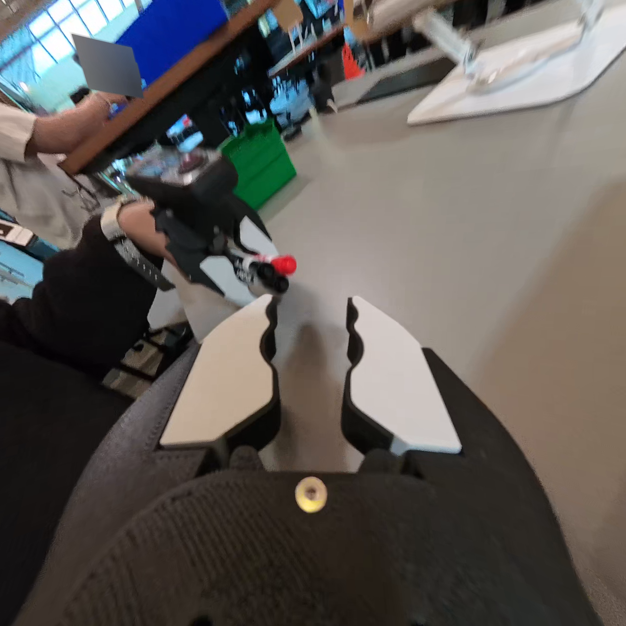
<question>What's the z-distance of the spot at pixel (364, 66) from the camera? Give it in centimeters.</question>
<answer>286.0 centimeters.</answer>
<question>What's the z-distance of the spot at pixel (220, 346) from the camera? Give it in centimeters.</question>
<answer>9.3 centimeters.</answer>
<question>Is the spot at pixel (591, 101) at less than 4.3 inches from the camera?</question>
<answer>Nope.</answer>
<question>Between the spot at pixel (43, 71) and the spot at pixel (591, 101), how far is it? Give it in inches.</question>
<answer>264.0 inches.</answer>
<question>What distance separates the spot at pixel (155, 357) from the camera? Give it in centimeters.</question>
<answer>185.0 centimeters.</answer>
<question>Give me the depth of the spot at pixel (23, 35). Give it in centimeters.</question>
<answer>381.8 centimeters.</answer>
